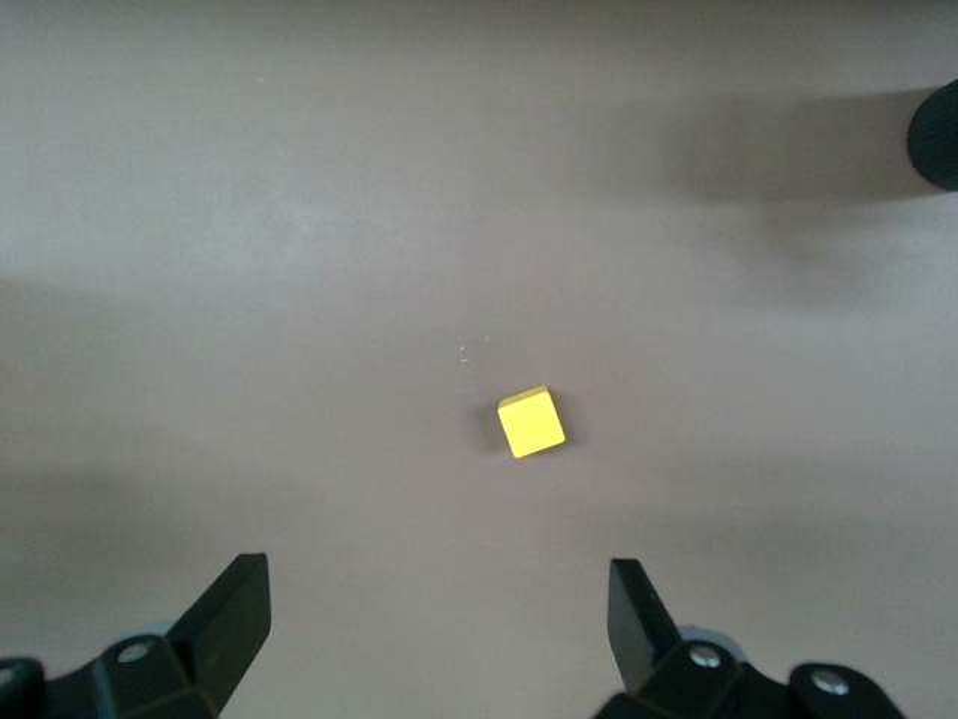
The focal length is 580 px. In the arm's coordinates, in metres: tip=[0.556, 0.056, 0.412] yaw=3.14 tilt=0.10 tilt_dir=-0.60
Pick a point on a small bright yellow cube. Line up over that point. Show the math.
Small bright yellow cube: pixel (527, 415)
Where the gripper would land: (503, 397)
Offset right in the picture ≈ 0.024 m
Offset up in the picture ≈ -0.012 m
Picture right, in the arm's axes = (cos(yaw), sin(yaw)) = (cos(3.14), sin(3.14)) = (-1.000, 0.002)
Picture up, in the arm's axes = (-sin(yaw), cos(yaw)) = (-0.002, -1.000)
Move = offset right * picture right + offset up * picture up = 0.024 * (-1.000, 0.002) + (-0.012) * (-0.002, -1.000) = (-0.024, 0.012) m
Goal = tip + move = (0.556, 0.056) + (-0.024, 0.012) = (0.532, 0.068) m
Length of the move = sqrt((-0.024)^2 + 0.012^2) = 0.027 m
Already lined up (within 0.02 m)? 0.027 >= 0.02, so no
